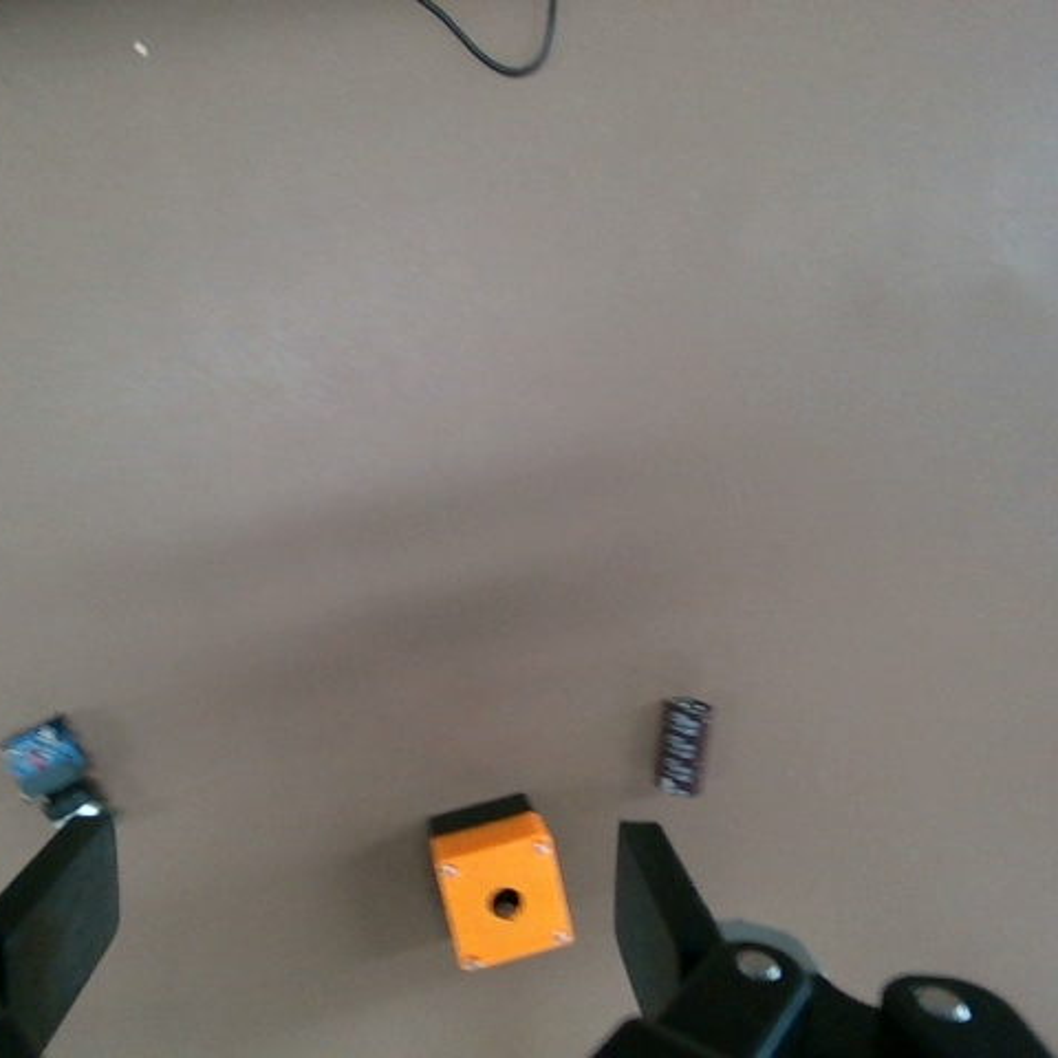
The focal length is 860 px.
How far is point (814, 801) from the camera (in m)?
0.617
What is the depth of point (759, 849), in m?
0.618
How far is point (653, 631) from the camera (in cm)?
58.5
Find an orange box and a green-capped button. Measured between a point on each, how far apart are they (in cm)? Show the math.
Orange box: pixel (499, 889), depth ≈ 53.1 cm
Green-capped button: pixel (47, 765), depth ≈ 52.3 cm
Difference in the image plane ≈ 29.0 cm
Depth difference = 53.1 - 52.3 = 0.8 cm
Total distance = sqrt(difference in the image plane^2 + depth difference^2) = sqrt(29.0^2 + 0.8^2) = 29.0 cm
